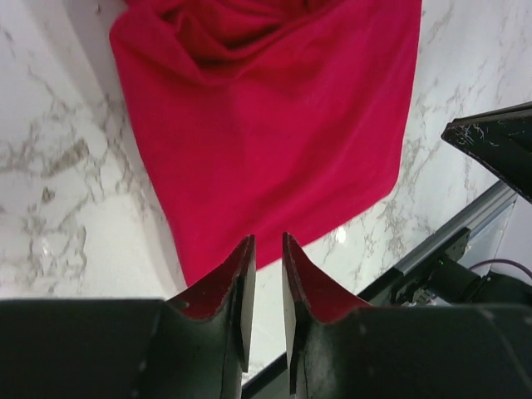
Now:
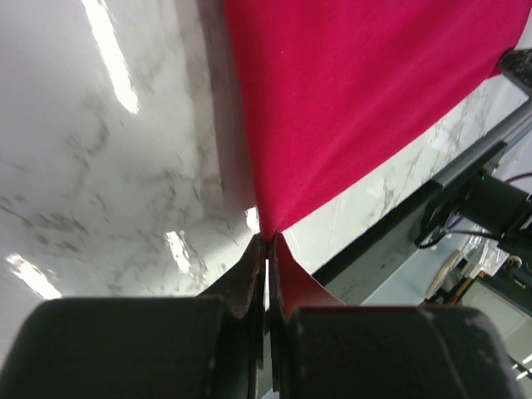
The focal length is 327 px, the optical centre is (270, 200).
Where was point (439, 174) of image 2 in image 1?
[396, 267]
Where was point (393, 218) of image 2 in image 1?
hidden
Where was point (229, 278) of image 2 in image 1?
on the gripper
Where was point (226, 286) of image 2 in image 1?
on the gripper
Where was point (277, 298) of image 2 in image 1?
on the gripper
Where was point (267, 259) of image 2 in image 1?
on the gripper
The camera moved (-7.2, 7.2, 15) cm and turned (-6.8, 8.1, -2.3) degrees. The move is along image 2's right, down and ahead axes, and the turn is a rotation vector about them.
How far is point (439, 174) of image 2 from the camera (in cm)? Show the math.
In image 1: (396, 267)
Lens distortion: small
Without the rotation = (396, 267) rotated by (6.8, -8.1, 2.3) degrees = (342, 229)
Disparity in x = 342 − 439 = -97 px
Pixels from centre = 342 − 270 = 72 px
Depth = (focal length × move right − pixels from centre × move ahead) ÷ disparity = (327 × (-7.2) − 72 × 15) ÷ (-97) = (-2354.4 − 1080) ÷ (-97) = -3434.4 ÷ (-97) = 35.4 cm
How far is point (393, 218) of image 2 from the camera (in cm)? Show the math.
In image 1: hidden, so can't triangulate
Estimated depth ≈ 32.0 cm
